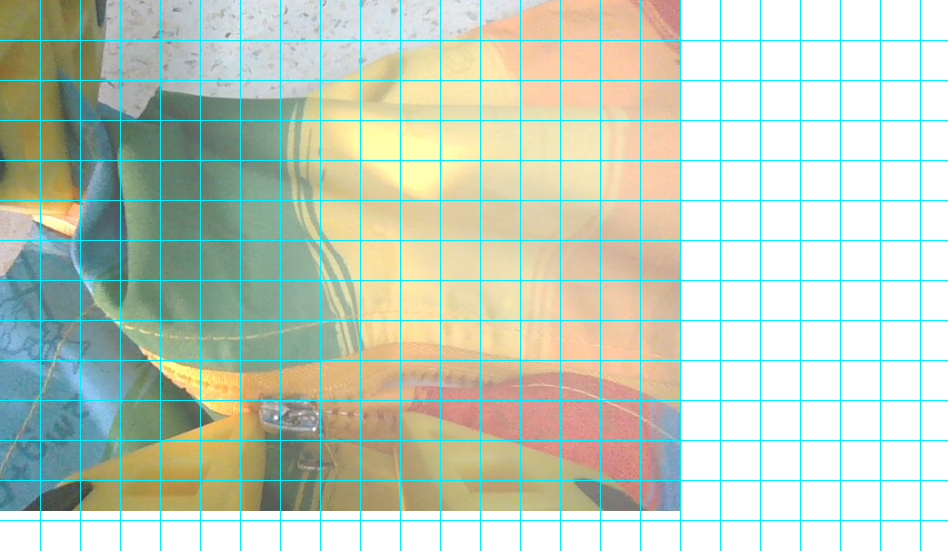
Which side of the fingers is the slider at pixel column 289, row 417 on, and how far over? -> That's 0.008 m to the left.
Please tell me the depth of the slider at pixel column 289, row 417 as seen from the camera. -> I'd say 0.085 m.
